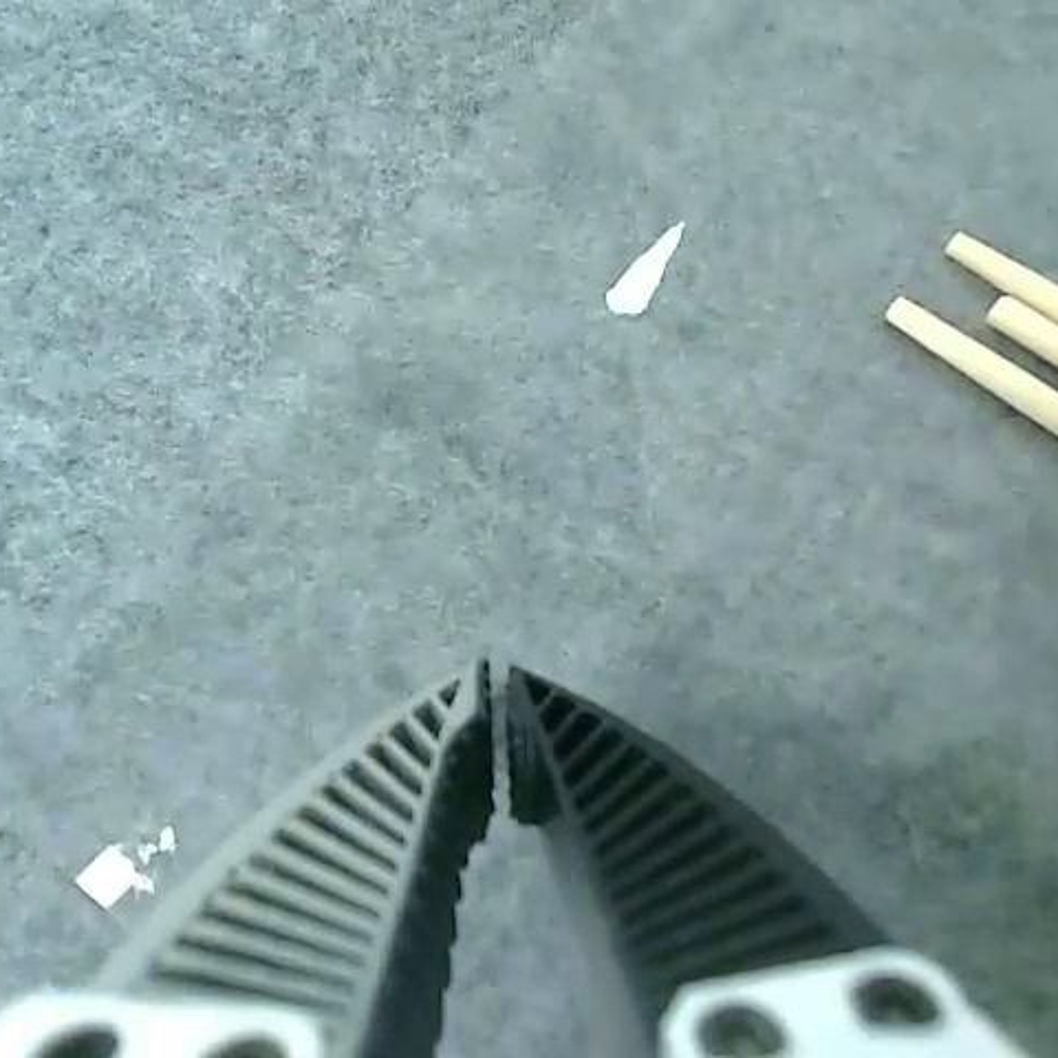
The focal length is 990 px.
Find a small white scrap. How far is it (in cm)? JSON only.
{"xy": [642, 272], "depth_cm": 18.3}
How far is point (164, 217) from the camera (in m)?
0.193
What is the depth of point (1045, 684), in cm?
15.7
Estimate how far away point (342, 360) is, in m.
0.182
